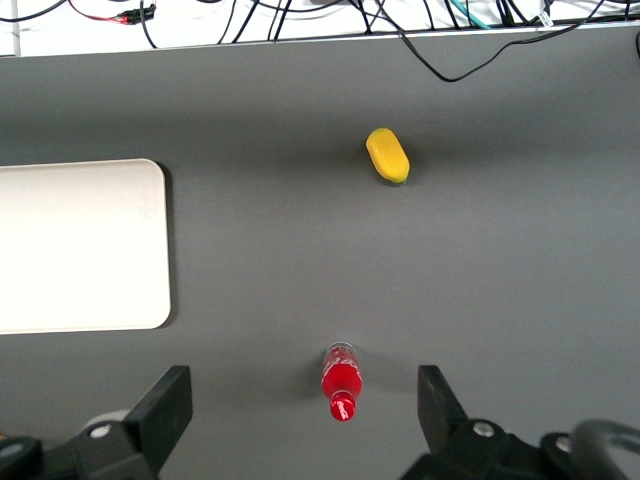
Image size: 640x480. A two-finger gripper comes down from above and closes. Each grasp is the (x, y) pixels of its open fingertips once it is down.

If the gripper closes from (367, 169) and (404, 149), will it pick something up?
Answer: Yes

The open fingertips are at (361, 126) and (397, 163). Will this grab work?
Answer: No

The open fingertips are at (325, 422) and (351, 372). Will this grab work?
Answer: Yes

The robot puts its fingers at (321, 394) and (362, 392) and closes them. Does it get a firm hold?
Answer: Yes

